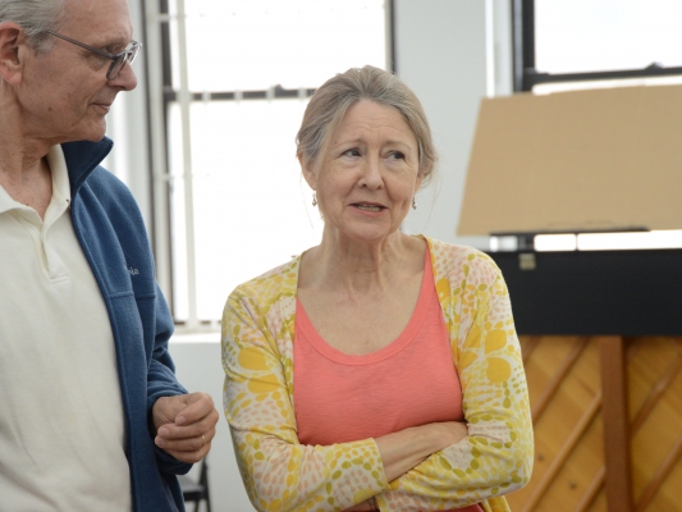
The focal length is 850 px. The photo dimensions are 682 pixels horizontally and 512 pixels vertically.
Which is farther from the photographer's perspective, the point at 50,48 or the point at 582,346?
the point at 582,346

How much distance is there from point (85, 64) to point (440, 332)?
78 centimetres

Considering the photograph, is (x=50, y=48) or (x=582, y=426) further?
(x=582, y=426)

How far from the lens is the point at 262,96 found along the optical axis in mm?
4630

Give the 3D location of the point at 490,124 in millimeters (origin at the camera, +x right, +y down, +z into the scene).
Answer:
(603, -528, 3429)

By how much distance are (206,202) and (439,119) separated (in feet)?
4.54

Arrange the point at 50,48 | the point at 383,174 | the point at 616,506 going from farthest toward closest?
the point at 616,506 > the point at 383,174 > the point at 50,48

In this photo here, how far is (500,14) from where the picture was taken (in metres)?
4.25

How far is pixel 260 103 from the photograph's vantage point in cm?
463

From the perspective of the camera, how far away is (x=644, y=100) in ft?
11.0

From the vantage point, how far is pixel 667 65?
4114mm

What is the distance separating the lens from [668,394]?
2623 mm

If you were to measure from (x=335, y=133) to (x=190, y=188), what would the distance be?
3.17 meters

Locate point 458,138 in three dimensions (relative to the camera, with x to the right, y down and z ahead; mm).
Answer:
(578, -575, 4179)

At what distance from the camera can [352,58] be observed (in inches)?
179

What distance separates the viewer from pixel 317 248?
5.73 ft

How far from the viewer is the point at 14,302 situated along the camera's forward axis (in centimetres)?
131

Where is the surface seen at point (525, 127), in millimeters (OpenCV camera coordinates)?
(735, -513, 3400)

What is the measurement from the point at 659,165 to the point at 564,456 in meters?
1.20

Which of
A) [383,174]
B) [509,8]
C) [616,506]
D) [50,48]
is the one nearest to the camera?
[50,48]

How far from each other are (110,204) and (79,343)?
32 centimetres

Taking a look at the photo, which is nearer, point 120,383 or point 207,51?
point 120,383

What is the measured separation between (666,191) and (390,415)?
79.7 inches
